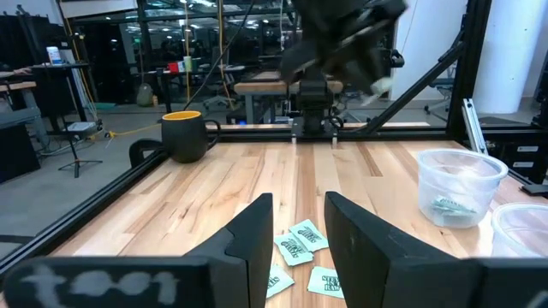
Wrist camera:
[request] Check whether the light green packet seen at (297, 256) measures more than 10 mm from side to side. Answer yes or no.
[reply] yes
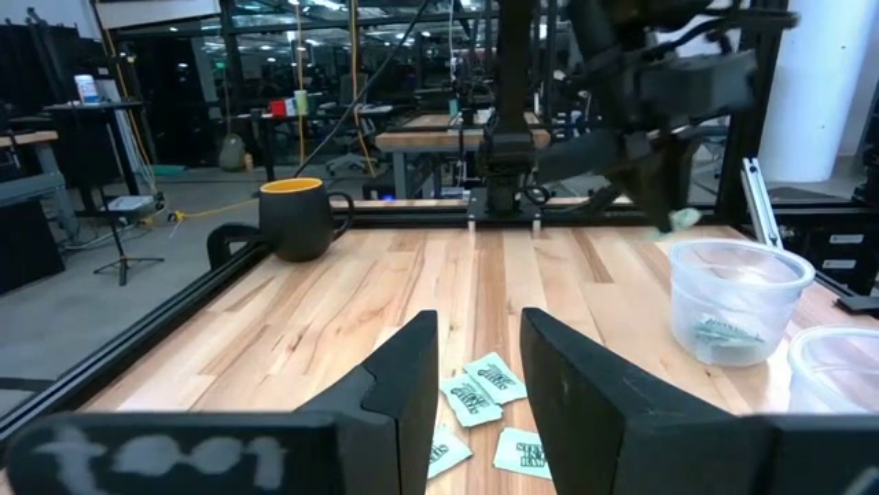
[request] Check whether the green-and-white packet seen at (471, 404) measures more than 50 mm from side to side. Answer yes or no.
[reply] no
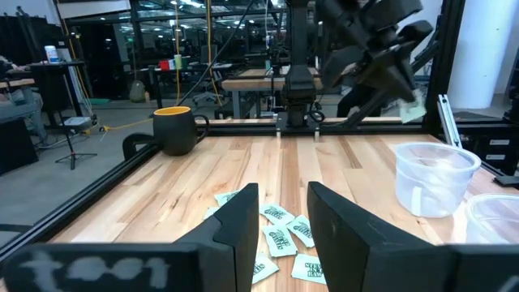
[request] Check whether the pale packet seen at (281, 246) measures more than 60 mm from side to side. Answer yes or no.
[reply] no
